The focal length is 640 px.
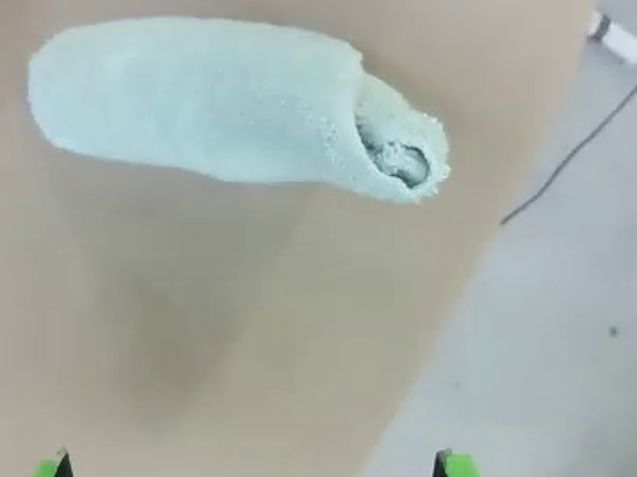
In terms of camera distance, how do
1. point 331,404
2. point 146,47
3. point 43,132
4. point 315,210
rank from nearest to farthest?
point 146,47, point 43,132, point 315,210, point 331,404

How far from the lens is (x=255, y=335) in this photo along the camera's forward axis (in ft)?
1.341

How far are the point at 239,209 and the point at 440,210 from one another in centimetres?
12.3

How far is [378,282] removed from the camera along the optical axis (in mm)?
405

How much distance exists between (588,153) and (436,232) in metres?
0.789

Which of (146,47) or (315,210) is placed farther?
(315,210)

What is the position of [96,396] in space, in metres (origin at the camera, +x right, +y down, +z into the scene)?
(-0.150, 0.107, 0.412)

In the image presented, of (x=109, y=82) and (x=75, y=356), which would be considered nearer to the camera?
(x=109, y=82)

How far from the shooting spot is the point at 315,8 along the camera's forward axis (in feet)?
1.187

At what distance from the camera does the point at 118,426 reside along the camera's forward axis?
418 millimetres

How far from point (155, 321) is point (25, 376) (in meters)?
0.105

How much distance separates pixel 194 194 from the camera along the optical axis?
383 mm

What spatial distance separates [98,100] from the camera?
295 mm

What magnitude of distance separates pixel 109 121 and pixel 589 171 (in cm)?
96.8

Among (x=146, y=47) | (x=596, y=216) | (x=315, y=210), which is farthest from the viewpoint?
(x=596, y=216)

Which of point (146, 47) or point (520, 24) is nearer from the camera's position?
point (146, 47)

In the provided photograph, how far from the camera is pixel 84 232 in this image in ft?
1.259

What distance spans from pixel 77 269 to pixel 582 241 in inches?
37.26

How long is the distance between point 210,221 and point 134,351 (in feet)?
0.334

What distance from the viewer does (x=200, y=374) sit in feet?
1.354

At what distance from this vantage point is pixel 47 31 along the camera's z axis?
1.152ft

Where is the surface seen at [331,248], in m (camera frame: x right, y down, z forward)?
(0.008, 0.006, 0.398)

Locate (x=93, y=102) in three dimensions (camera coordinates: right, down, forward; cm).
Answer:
(-10.8, -6.8, 29.8)
